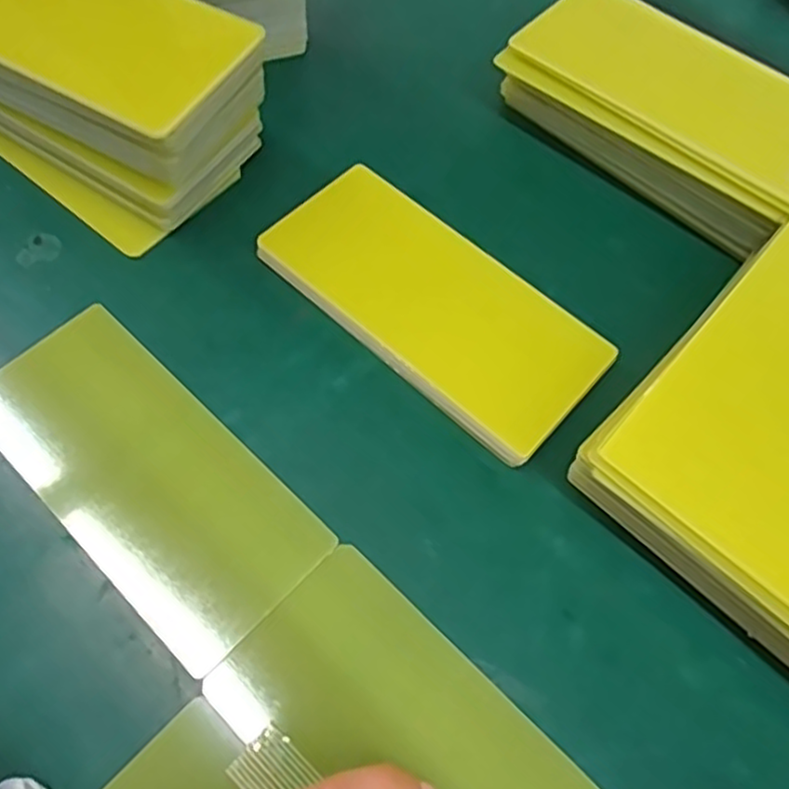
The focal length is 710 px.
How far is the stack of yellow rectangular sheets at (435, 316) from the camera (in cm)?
29.6
